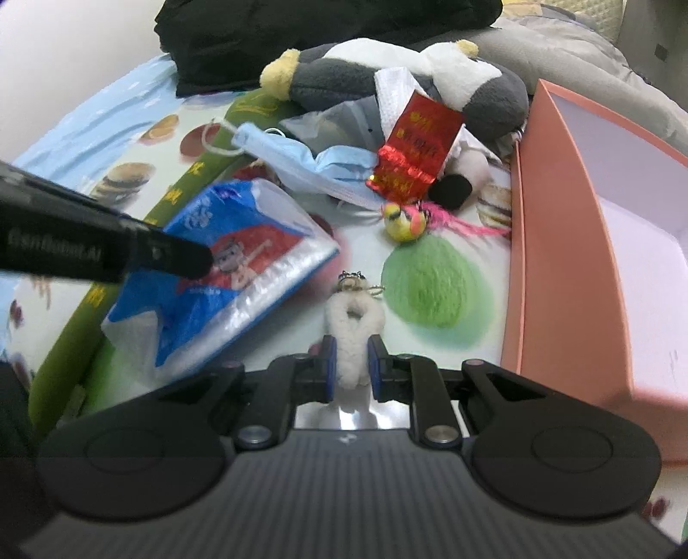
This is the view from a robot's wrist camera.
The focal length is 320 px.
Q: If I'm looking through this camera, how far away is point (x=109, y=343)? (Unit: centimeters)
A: around 19.0cm
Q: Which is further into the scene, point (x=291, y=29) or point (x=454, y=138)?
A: point (x=291, y=29)
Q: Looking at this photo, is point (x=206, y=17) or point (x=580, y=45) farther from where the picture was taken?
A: point (x=580, y=45)
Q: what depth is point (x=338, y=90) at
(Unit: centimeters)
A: around 27.8cm
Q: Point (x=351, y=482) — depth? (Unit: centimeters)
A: around 4.4cm
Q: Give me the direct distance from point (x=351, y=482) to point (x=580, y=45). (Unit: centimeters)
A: around 113.2cm
